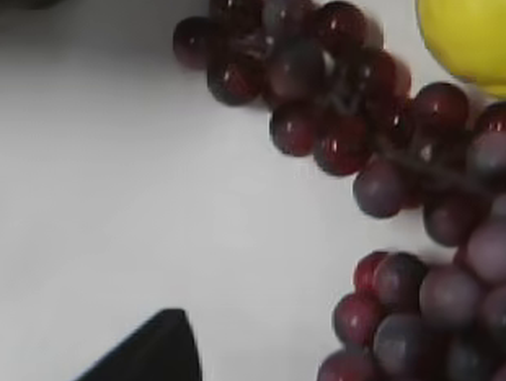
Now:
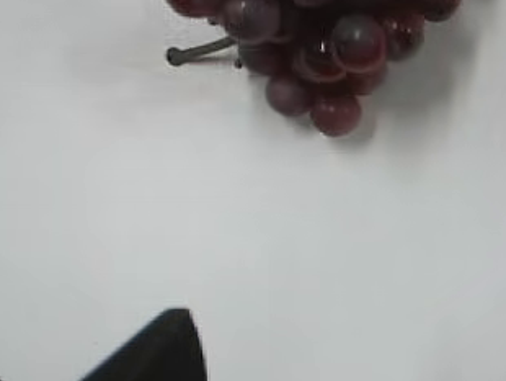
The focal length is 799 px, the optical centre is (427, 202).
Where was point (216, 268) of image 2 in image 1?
out of view
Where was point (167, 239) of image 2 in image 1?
out of view
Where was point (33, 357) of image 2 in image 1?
out of view
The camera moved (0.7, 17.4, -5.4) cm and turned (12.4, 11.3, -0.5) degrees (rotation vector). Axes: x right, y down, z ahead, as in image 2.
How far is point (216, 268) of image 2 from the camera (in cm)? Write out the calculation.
Same point in image 1: out of view, so can't triangulate
Depth ~ 30.0 cm
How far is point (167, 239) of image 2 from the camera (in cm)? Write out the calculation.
Same point in image 1: out of view, so can't triangulate
Depth ~ 30.0 cm
